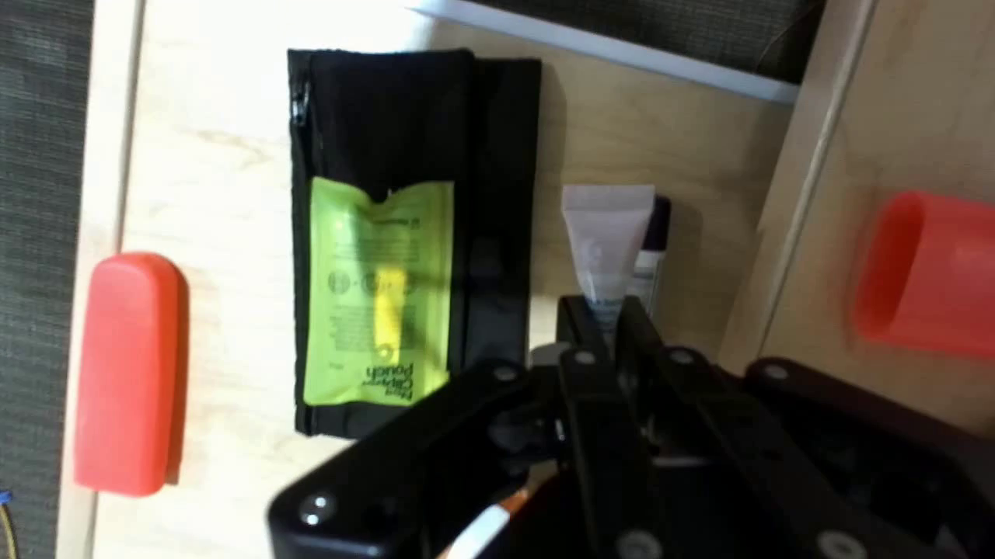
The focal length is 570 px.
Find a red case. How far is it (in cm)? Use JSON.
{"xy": [124, 373], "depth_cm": 26.1}
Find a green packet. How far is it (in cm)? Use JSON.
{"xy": [381, 296], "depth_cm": 23.7}
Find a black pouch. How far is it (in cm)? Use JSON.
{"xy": [501, 139], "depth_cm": 23.5}
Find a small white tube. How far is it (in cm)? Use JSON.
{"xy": [605, 234], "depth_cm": 16.4}
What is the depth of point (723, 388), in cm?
11.5
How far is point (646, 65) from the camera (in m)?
0.233
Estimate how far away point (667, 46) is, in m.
0.234
